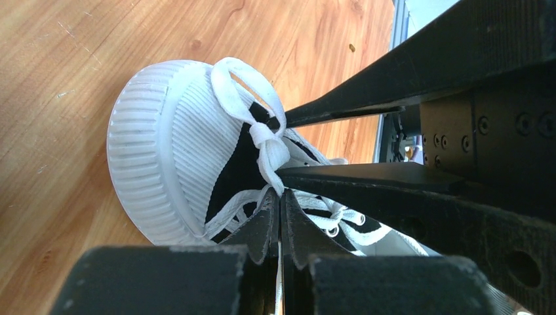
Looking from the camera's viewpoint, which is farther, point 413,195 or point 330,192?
point 330,192

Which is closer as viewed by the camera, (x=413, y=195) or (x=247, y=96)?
(x=413, y=195)

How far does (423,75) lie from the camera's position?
80mm

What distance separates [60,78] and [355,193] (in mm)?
134

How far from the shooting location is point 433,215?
0.280 feet

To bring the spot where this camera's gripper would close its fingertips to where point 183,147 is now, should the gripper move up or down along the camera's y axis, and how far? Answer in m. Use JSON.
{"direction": "up", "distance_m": 0.023}

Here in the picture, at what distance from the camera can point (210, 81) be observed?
5.09 inches

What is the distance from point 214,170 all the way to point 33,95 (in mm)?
78

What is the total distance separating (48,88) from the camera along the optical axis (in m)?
0.118

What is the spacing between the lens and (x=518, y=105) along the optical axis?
72 millimetres

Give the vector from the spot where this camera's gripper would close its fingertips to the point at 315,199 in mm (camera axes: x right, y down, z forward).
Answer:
(20, 5, 12)

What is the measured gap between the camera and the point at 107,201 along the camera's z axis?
13.1cm

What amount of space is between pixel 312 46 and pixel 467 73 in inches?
9.30

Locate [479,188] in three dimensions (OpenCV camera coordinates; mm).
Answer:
(59, 8, 84)

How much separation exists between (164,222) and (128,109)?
0.049 meters

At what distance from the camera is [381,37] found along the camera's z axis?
0.450 m

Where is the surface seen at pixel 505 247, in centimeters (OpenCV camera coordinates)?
(5.3, 2.1, 6.6)

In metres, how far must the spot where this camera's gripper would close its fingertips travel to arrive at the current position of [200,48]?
0.107

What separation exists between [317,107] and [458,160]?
5.5cm

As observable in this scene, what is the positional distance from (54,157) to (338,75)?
0.907 ft

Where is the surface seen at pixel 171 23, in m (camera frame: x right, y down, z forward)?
(-0.066, -0.080, 0.165)

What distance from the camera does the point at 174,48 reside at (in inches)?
6.51

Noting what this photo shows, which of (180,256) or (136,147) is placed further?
(136,147)

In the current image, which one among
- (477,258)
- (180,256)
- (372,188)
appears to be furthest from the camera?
(372,188)

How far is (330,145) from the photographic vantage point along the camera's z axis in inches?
11.49

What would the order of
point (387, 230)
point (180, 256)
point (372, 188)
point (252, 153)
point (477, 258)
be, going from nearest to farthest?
1. point (180, 256)
2. point (477, 258)
3. point (372, 188)
4. point (252, 153)
5. point (387, 230)

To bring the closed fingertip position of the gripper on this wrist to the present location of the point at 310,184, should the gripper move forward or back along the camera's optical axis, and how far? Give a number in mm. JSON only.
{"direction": "back", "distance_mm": 23}
